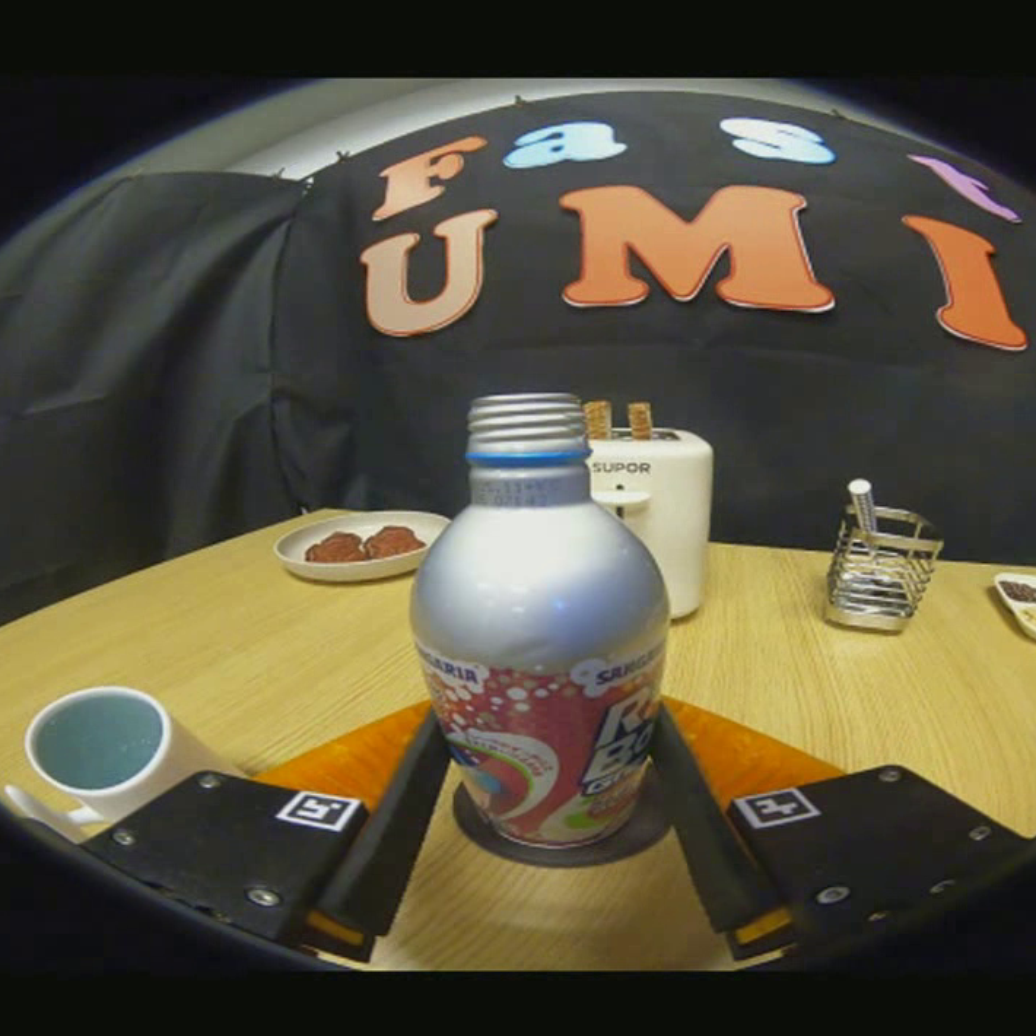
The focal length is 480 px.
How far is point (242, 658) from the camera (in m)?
0.33
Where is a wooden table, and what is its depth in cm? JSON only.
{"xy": [247, 642], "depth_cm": 35.4}
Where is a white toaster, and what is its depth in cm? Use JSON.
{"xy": [666, 511], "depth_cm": 32.6}
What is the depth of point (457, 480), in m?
0.80
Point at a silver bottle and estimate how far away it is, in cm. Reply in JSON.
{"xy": [539, 629], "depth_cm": 9.7}
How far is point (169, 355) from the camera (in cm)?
61.8
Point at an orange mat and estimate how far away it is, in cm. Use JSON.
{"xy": [327, 769], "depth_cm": 9.7}
